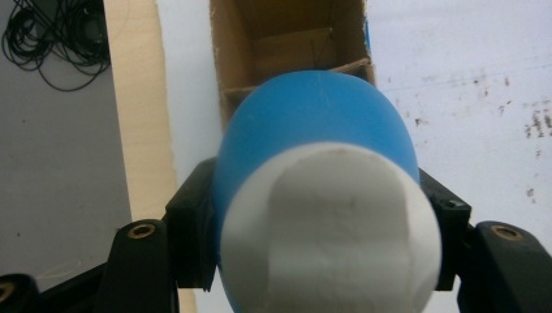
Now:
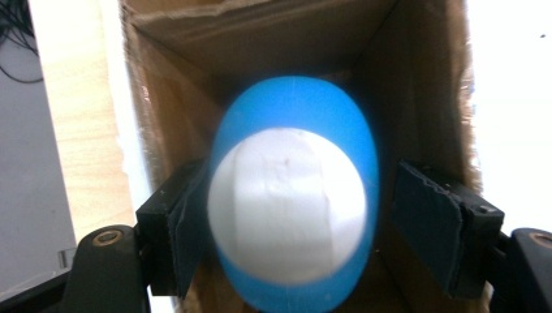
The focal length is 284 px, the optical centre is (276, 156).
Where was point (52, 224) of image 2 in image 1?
[79, 219]
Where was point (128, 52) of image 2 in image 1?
[219, 105]
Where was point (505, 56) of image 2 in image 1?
[450, 95]
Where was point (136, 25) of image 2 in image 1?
[224, 93]
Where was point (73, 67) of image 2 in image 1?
[138, 90]
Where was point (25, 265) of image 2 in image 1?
[53, 254]
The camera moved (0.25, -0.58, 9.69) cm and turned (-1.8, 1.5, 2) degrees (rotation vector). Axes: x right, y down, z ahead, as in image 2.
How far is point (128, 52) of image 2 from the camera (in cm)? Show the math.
Match in image 1: (219, 105)
Lens distortion: small
Corrected for the turn = (219, 105) rotated by (1.8, -1.5, -2) degrees = (209, 98)
Disparity in x = 209 - 128 = 81 px
Pixels from centre = 209 - 276 = -67 px
Depth = (focal length × move right - pixels from centre × move ahead) / disparity = (284 × 0.25 - (-67) × 9.69) / 81 = (71 - (-649.23)) / 81 = 720.23 / 81 = 8.9 cm
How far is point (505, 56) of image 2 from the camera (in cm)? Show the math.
Match in image 1: (450, 95)
Lens distortion: small
Corrected for the turn = (450, 95) rotated by (1.8, -1.5, -2) degrees = (439, 81)
Disparity in x = 439 - 505 = -66 px
Pixels from centre = 439 - 276 = 163 px
Depth = (focal length × move right - pixels from centre × move ahead) / disparity = (284 × 0.25 - 163 × 9.69) / (-66) = (71 - 1579.47) / (-66) = -1508.47 / (-66) = 22.9 cm
